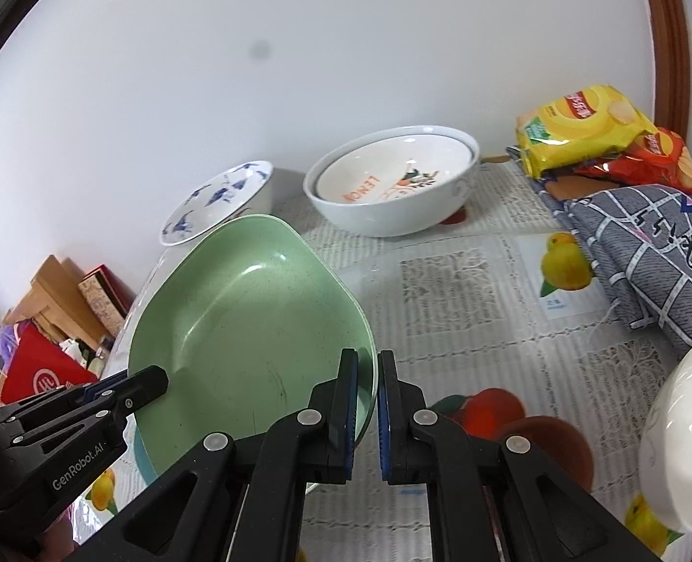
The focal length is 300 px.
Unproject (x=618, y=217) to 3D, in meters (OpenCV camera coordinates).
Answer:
(0.233, -0.056, 0.174)

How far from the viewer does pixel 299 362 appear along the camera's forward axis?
0.140 meters

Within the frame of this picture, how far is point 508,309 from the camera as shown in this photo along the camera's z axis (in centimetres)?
21.1

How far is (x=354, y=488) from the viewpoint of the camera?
16.0 centimetres

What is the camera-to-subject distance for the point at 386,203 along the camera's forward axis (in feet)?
0.797

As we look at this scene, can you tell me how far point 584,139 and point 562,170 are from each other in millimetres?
66

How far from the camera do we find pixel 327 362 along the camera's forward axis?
0.134 metres

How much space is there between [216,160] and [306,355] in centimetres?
41.1

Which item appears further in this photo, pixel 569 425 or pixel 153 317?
pixel 153 317

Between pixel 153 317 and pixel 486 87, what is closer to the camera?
pixel 153 317

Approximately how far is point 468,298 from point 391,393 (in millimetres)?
169

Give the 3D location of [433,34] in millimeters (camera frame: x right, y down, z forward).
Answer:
(105, -318, 276)

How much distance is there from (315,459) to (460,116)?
0.432 metres

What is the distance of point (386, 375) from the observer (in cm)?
9.7

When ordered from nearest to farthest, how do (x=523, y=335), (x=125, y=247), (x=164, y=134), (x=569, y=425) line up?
(x=569, y=425)
(x=523, y=335)
(x=164, y=134)
(x=125, y=247)

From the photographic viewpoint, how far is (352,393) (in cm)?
9.1

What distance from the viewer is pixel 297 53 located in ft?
1.015

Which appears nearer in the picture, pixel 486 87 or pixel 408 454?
pixel 408 454

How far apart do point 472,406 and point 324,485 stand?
0.368 feet

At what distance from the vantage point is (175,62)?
0.992 feet

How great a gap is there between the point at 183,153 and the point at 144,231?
22.1 cm

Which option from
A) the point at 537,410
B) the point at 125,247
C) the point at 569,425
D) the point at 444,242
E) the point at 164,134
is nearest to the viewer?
the point at 569,425

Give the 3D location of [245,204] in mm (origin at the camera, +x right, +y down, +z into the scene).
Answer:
(-111, -83, 309)
